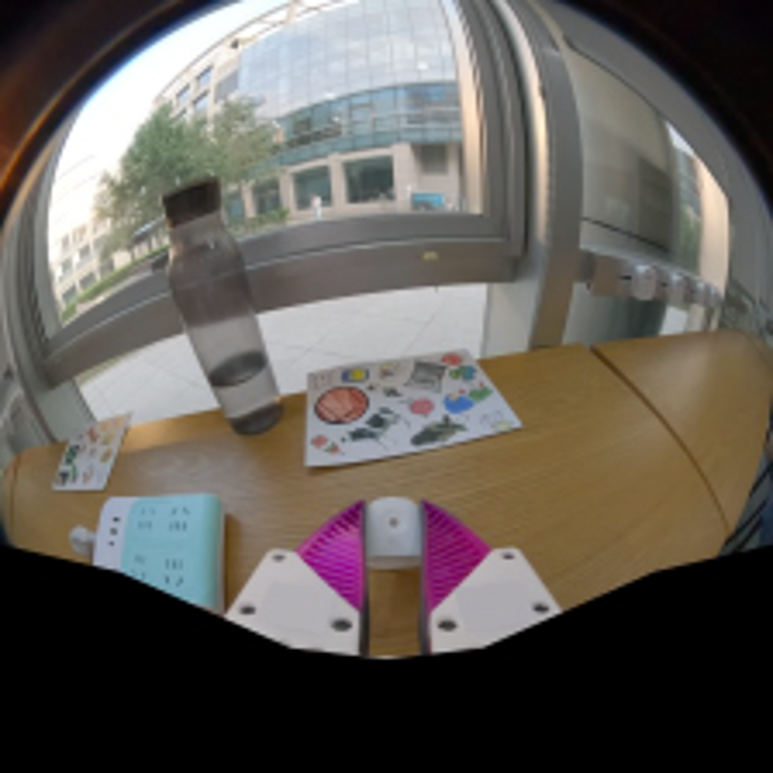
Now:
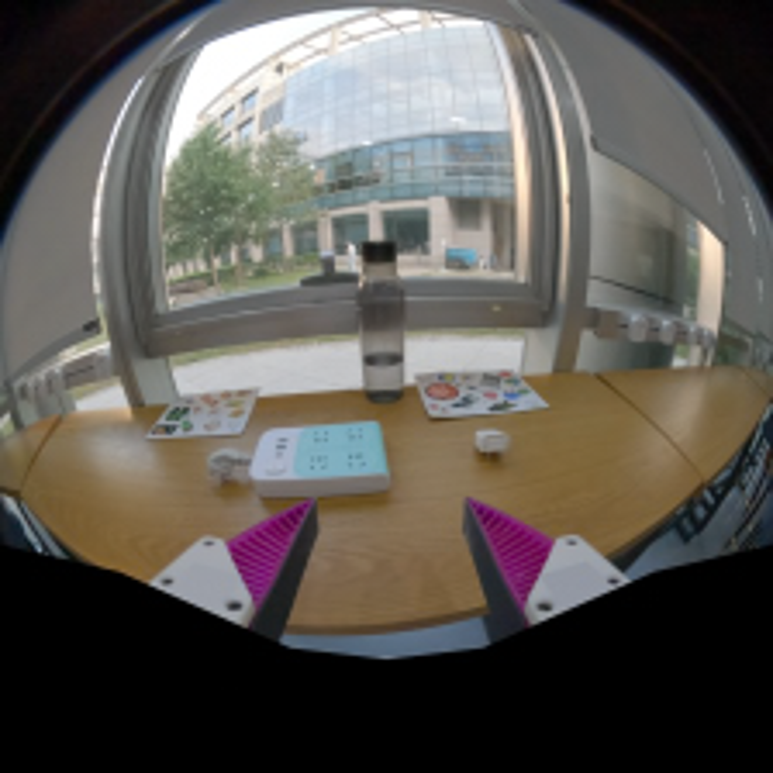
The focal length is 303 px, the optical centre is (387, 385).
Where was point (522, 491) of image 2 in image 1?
hidden
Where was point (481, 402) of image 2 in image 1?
[402, 424]
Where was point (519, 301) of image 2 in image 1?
[471, 244]
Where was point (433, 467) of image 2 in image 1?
hidden
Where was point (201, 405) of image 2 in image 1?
[86, 442]
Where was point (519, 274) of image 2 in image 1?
[471, 202]
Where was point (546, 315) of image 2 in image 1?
[518, 262]
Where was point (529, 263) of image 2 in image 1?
[485, 185]
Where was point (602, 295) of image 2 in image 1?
[584, 235]
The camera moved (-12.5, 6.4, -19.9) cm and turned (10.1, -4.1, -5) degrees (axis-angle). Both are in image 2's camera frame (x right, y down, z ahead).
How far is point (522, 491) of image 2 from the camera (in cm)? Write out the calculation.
Match in image 1: hidden, so can't triangulate
Depth: about 30.5 cm
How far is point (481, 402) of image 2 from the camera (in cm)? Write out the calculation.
Match in image 1: (402, 424)
Lens distortion: small
Without the rotation = (402, 424) rotated by (-10.1, 4.1, 5) degrees = (419, 483)
Disparity in y = 483 - 402 = 81 px
Pixels from centre = 483 - 385 = 98 px
Depth = (focal length * move down - pixels from centre * move ahead) / disparity = (303 * 6.4 - 98 * (-19.9)) / 81 = (1939.2 - (-1950.2)) / 81 = 3889.4 / 81 = 48.0 cm
